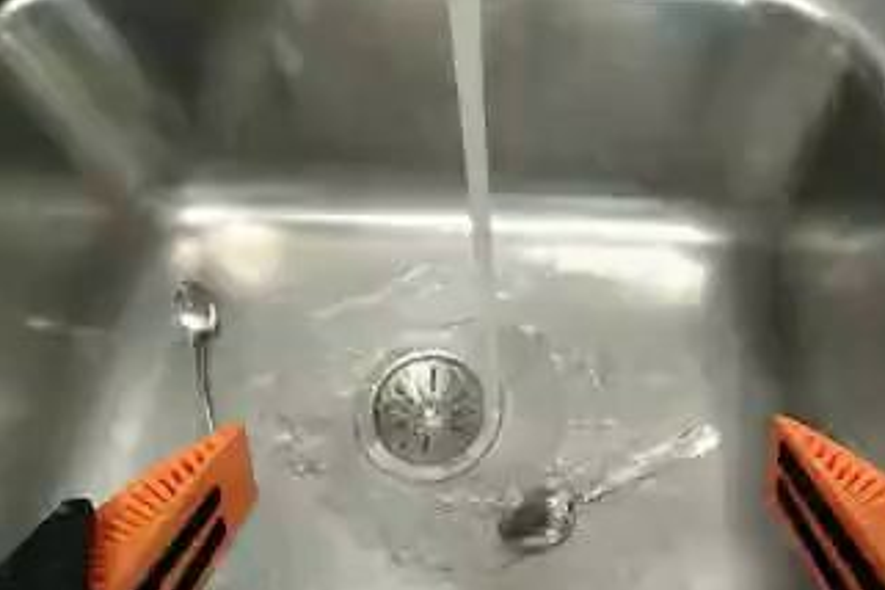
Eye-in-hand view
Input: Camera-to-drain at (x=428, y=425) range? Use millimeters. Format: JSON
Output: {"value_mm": 506}
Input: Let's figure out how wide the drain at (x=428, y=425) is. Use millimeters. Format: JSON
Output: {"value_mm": 100}
